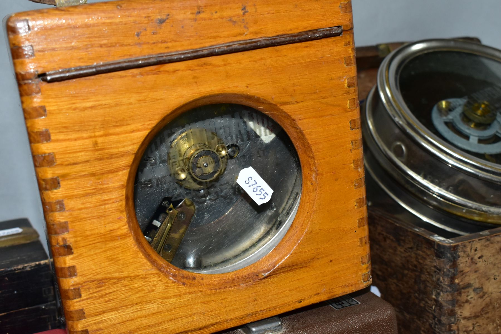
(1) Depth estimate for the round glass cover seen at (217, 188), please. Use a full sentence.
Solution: The camera sees the round glass cover seen at (217, 188) at a depth of 0.458 meters.
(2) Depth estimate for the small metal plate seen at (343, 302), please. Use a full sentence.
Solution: The camera sees the small metal plate seen at (343, 302) at a depth of 0.484 meters.
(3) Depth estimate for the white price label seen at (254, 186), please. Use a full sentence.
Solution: The camera sees the white price label seen at (254, 186) at a depth of 0.458 meters.
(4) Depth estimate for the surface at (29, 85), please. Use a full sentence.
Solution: The camera sees the surface at (29, 85) at a depth of 0.380 meters.
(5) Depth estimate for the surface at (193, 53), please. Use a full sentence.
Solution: The camera sees the surface at (193, 53) at a depth of 0.401 meters.
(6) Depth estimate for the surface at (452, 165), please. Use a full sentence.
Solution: The camera sees the surface at (452, 165) at a depth of 0.505 meters.
